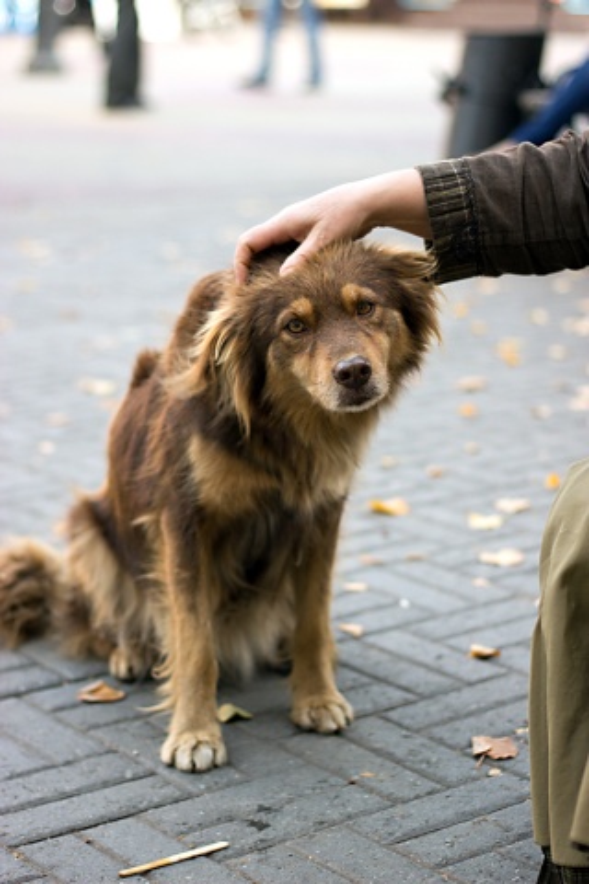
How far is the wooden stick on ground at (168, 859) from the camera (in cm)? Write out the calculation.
Edges: (118, 875), (229, 843)
Actual span ≈ 25.5 cm
Span in pixels = √((229 - 118)² + (875 - 843)²) = 116 px
Focal length ≈ 1440 px
Distance from the camera = focal length · actual span / span in pixels = 1440 · 25.5 / 116 = 316.6 cm
